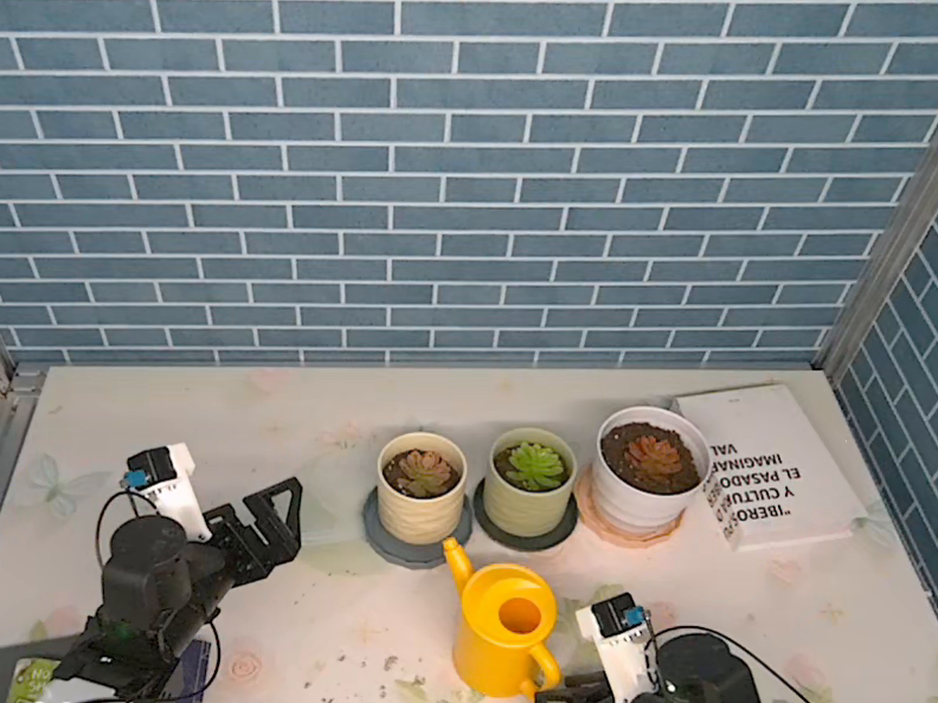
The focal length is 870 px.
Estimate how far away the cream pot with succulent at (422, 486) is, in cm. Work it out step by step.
True size ≈ 13.9 cm
Endpoints: (422, 426), (422, 545)
Size in pixels = 545 - 426 = 119 px
Depth = focal length * true size / size in pixels = 870 * 13.9 / 119 = 101.6 cm
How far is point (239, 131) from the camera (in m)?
0.993
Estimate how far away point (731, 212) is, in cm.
108.1
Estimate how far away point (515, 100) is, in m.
0.964
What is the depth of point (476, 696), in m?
0.925
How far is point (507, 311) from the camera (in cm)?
119.9
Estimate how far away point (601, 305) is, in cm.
119.0
